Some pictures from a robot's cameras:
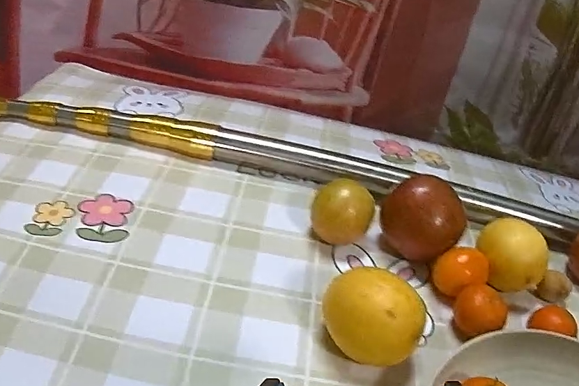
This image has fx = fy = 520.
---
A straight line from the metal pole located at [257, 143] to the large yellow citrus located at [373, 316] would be 20cm long.
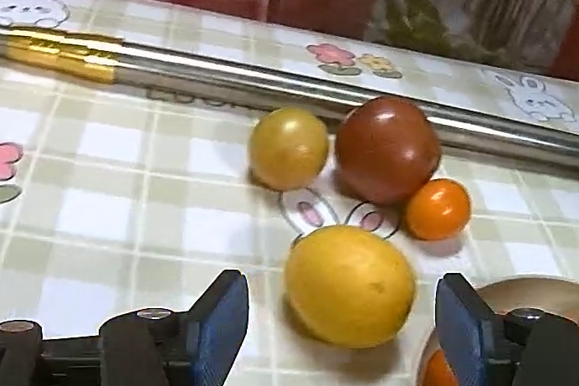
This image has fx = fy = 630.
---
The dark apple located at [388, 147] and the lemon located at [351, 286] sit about 11cm from each other.
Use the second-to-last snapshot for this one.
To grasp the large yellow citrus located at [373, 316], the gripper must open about 6cm.
